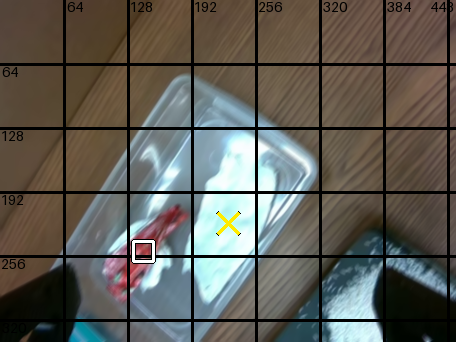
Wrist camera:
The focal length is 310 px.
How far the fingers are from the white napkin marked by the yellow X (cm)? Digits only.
30.9
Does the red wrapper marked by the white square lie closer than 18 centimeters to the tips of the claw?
no
